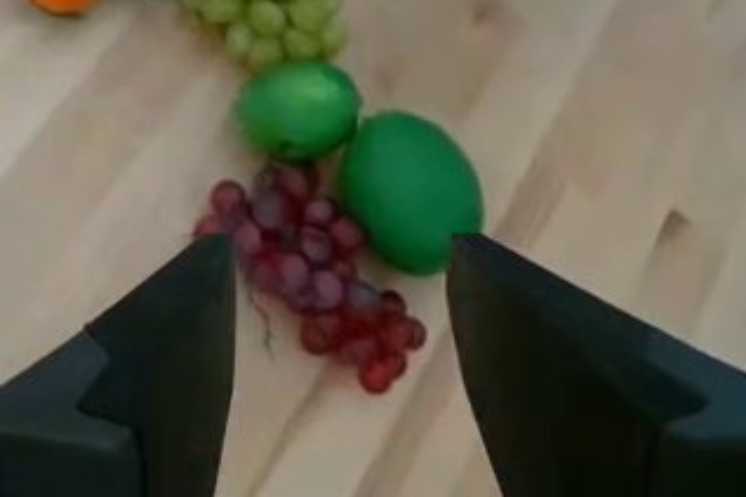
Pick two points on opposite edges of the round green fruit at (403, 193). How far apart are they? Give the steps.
True size: about 6.4 cm
Endpoints: (366, 231), (456, 141)
Size in pixels = sqrt((456 - 366)^2 + (231 - 141)^2) = 127 px
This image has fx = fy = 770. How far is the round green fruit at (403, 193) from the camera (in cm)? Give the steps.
Distance = focal length * true size / size in pixels = 770 * 6.4 / 127 = 38.8 cm
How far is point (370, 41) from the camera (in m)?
0.445
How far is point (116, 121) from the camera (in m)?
0.395
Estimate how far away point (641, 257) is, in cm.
45.5
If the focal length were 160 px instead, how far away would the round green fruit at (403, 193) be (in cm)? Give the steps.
Distance = focal length * true size / size in pixels = 160 * 6.4 / 127 = 8.1 cm
